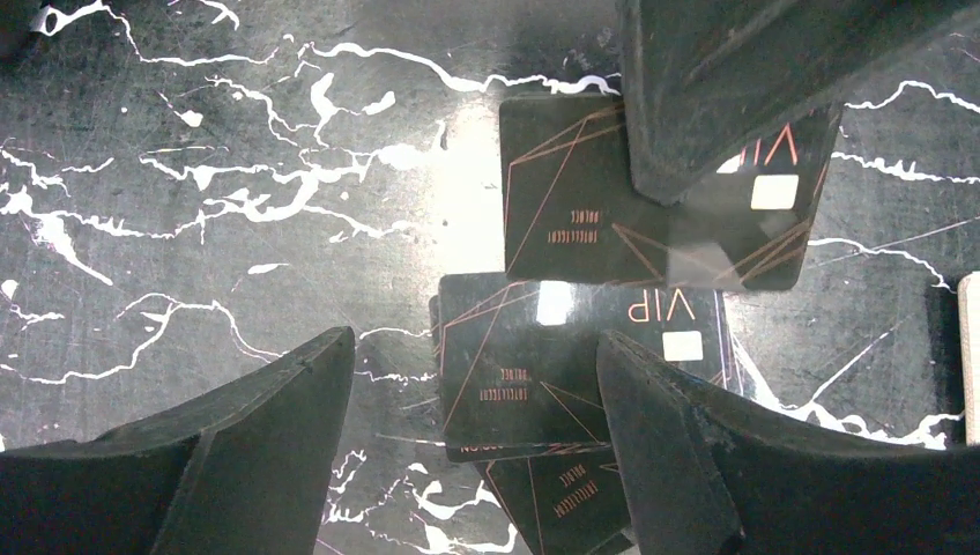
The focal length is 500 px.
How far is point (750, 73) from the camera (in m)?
0.099
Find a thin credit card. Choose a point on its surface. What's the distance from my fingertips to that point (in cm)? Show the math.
Where the fingertips would meet: at (472, 341), depth: about 14.9 cm
Thin credit card: at (519, 386), depth: about 15.3 cm
Ahead = object depth - fingertip depth = 15.3 - 14.9 = 0.4 cm
Right of the fingertips: about 1.4 cm
Down from the fingertips: about 1.4 cm
Straight-line distance = sqrt(ahead^2 + right^2 + down^2) = sqrt(0.4^2 + 1.4^2 + 1.4^2) = 2.0 cm
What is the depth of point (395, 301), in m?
0.167
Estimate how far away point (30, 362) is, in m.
0.177
